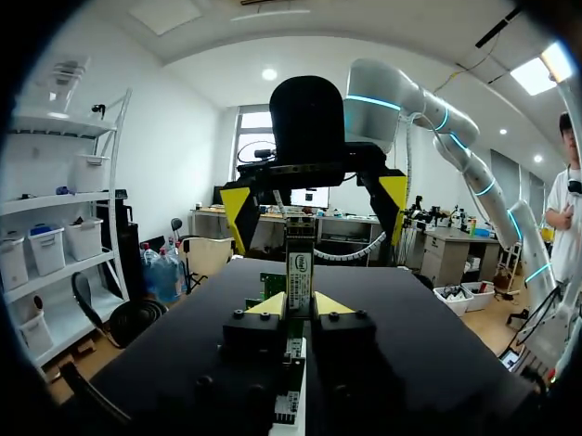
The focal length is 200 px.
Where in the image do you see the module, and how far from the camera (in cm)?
(299, 262), 10.1 cm

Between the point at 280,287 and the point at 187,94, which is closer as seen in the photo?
the point at 280,287

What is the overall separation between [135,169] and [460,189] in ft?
15.11

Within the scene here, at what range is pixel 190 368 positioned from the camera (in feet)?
0.66

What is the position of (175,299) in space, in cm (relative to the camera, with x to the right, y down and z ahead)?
(-110.6, 76.6, 151.3)

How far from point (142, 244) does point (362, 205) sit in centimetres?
298.9

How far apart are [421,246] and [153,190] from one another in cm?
325.1

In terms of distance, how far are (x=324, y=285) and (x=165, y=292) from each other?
1650mm

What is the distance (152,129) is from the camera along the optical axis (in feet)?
5.62

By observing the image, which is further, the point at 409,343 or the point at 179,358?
the point at 409,343

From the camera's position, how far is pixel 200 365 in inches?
8.39

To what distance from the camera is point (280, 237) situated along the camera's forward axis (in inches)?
123.71

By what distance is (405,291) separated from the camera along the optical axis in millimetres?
482

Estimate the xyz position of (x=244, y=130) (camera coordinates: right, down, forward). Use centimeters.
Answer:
(-85.8, -160.2, 325.2)

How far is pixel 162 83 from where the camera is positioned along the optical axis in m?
1.59

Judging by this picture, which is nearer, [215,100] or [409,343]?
[409,343]

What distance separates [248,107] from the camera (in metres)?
3.12

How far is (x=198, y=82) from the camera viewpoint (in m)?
2.06
